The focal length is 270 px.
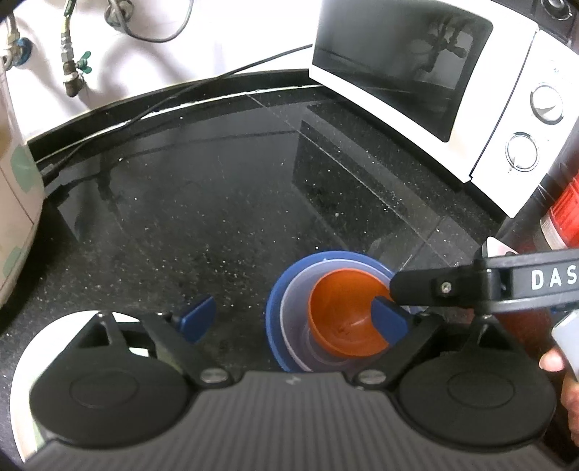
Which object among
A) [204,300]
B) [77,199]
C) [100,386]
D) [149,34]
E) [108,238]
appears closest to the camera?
[100,386]

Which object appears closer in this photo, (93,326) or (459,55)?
(93,326)

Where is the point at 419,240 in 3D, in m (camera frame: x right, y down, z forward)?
(0.141, 0.011, 0.276)

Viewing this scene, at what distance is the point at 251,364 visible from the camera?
176mm

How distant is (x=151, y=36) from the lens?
29.9 centimetres

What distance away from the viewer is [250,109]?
41.9cm

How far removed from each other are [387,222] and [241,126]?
0.25 meters

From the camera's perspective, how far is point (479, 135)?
0.26 meters

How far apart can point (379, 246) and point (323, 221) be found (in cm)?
6.2

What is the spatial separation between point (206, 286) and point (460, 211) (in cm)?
33.3

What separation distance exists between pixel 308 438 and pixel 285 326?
0.332ft

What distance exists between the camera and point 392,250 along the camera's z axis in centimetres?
26.1

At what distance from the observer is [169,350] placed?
0.227 ft

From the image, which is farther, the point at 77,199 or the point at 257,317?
the point at 77,199

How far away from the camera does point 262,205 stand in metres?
0.28

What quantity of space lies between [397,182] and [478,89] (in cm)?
16.7

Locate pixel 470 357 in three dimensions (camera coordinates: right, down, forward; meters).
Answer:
(0.051, 0.036, 0.059)

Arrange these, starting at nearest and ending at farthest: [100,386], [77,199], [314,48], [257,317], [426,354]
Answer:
[100,386] → [426,354] → [257,317] → [77,199] → [314,48]

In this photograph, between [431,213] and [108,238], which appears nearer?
[108,238]

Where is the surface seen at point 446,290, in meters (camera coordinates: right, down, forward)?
(0.064, 0.025, 0.097)

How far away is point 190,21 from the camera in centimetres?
31.9

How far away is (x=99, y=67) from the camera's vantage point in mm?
282

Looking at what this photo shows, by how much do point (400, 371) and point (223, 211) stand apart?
0.762 ft
